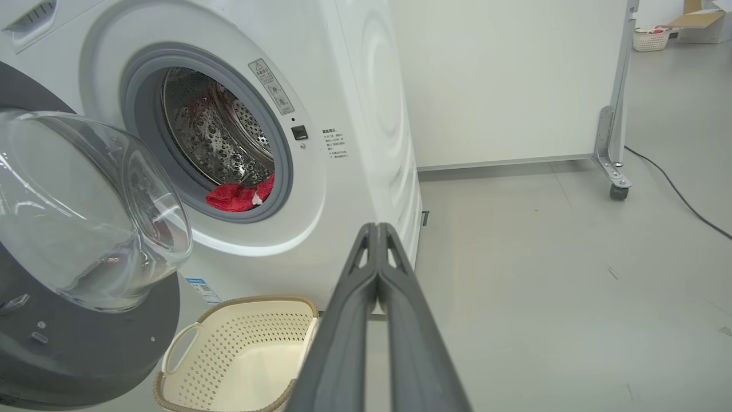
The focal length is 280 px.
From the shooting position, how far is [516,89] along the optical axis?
30.96 inches

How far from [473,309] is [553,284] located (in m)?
0.19

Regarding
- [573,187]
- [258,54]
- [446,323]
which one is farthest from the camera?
[573,187]

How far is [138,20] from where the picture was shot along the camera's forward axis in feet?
1.20

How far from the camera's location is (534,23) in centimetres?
68.4

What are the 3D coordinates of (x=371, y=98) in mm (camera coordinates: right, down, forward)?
(10, -206, 447)

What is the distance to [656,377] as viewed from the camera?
0.42 meters

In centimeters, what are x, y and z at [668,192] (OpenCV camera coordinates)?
(84.2, -9.6, 73.8)

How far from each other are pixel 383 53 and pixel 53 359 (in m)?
0.62

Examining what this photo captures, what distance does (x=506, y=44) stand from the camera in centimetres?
72.8

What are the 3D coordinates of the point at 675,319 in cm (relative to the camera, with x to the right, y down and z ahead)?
(56.6, 16.9, 48.1)

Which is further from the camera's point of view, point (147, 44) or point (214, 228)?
point (214, 228)

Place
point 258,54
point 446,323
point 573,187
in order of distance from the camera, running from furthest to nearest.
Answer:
point 573,187, point 446,323, point 258,54

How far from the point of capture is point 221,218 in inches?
22.96

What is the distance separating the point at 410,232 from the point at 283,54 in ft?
1.56

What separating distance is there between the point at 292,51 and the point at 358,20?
12.8 cm

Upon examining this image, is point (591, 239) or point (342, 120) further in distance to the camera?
point (591, 239)

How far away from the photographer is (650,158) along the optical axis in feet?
2.89

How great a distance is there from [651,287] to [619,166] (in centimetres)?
45.0

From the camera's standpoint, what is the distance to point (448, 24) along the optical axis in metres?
0.74

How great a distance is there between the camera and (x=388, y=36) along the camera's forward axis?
576 millimetres

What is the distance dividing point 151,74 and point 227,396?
616 mm

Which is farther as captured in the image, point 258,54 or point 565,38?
point 565,38
